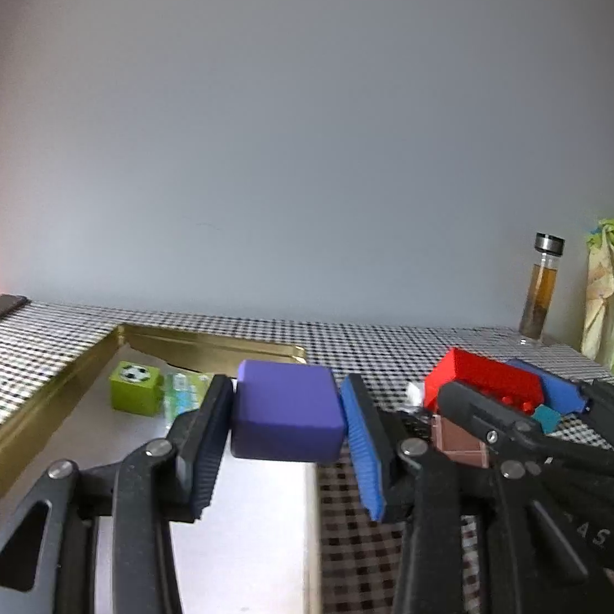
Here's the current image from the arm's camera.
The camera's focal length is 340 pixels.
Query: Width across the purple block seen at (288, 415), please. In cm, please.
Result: 3.6cm
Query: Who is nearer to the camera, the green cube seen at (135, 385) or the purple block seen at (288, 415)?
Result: the purple block
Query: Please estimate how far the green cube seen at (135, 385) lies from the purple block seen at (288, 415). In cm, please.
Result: 18.5cm
